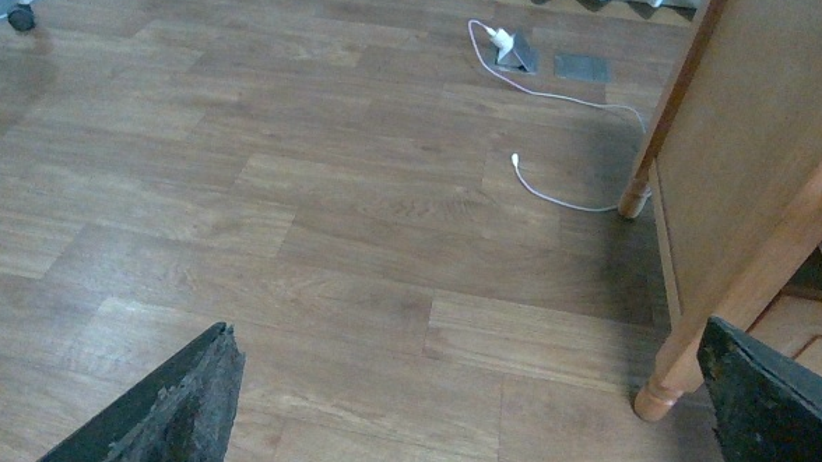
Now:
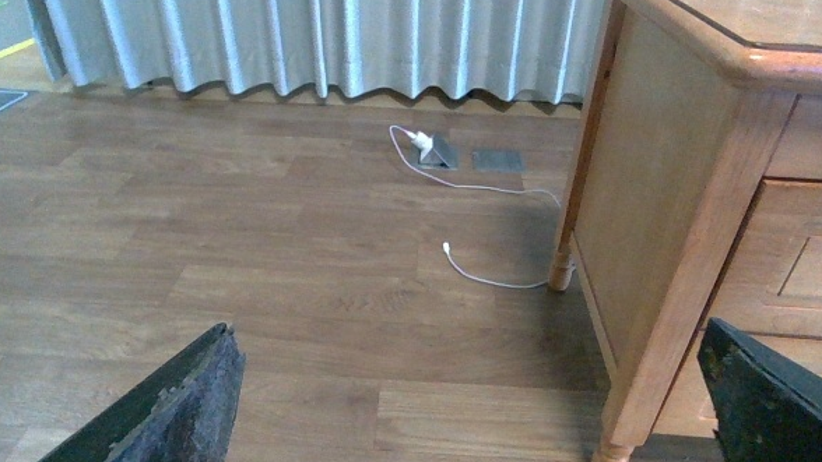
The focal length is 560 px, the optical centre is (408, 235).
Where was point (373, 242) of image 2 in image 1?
[440, 146]
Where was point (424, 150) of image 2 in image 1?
[503, 49]
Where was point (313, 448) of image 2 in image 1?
[364, 348]
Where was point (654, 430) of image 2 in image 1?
hidden
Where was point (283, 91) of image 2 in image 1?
out of view
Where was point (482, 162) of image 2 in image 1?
[565, 68]
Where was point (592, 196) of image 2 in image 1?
[684, 124]
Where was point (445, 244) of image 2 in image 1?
[514, 156]
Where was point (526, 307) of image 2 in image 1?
[591, 232]
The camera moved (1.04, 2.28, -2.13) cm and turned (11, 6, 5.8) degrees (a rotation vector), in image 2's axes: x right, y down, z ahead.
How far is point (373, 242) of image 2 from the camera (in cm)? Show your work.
Same point in image 1: (440, 146)
Lens distortion: small
Corrected for the turn = (440, 146) rotated by (-11, -6, -5.8) degrees = (378, 254)
Disparity in y = 254 - 242 = 12 px
Pixels from centre = 254 - 235 = 19 px
Depth = (focal length * move down - pixels from centre * move ahead) / disparity = (560 * 2.28 - 19 * (-2.13)) / 12 = (1276.8 - (-40.47)) / 12 = 1317.27 / 12 = 109.8 cm
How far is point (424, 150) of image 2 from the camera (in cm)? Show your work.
Same point in image 1: (503, 49)
Lens distortion: small
Corrected for the turn = (503, 49) rotated by (-11, -6, -5.8) degrees = (428, 159)
Disparity in y = 159 - 150 = 9 px, too small to triangulate
Estimated depth ≈ 139.9 cm
